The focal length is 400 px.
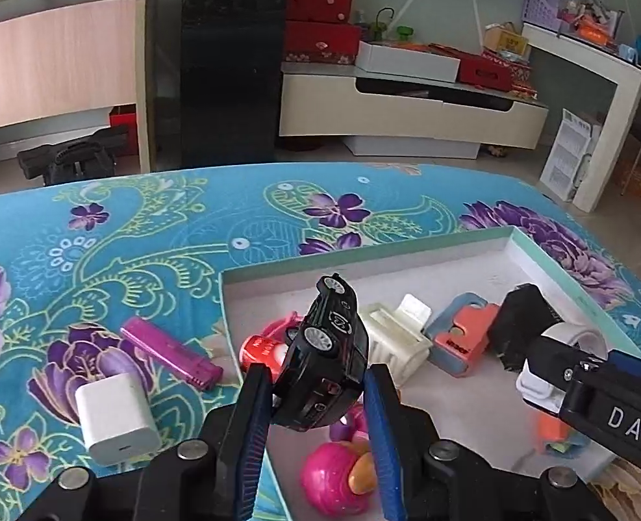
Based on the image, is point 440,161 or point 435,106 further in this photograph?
point 440,161

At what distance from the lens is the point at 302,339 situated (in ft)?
0.40

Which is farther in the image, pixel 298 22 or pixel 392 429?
pixel 298 22

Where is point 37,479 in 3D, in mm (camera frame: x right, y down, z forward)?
(-161, 124, 159)

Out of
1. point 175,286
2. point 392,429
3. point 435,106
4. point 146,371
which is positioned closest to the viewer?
point 392,429

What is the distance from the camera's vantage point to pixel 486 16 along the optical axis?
5.324ft

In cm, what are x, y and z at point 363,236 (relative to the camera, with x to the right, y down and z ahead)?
(4.1, -2.3, 37.7)

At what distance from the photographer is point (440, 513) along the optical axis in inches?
2.43

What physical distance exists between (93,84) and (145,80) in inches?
20.08

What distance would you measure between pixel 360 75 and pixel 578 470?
1381 millimetres

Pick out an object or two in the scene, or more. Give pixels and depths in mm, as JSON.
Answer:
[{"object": "box", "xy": [479, 264], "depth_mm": 362}, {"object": "black toy car", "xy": [324, 358], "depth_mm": 118}]

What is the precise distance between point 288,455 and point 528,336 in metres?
0.18

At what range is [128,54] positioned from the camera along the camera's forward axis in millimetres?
1119

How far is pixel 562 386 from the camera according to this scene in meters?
0.15

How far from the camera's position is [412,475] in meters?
0.07

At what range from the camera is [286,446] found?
0.21 meters

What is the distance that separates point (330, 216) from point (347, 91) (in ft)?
3.56

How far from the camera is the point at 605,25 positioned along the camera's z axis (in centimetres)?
155.2
